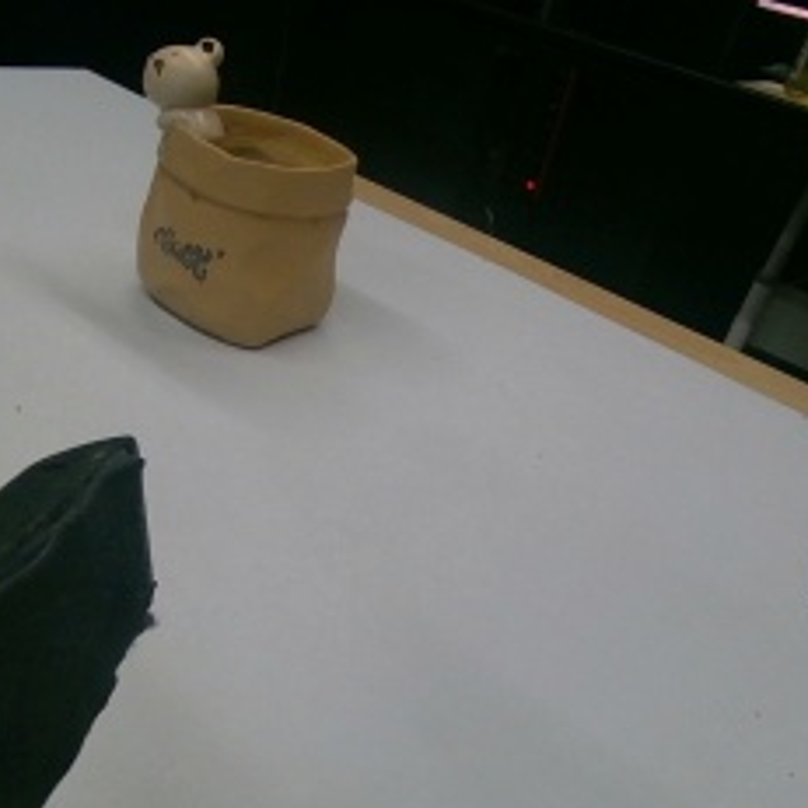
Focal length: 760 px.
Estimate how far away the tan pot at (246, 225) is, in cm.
30.9
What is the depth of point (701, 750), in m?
0.196
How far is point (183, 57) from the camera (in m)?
0.276
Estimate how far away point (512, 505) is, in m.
0.264
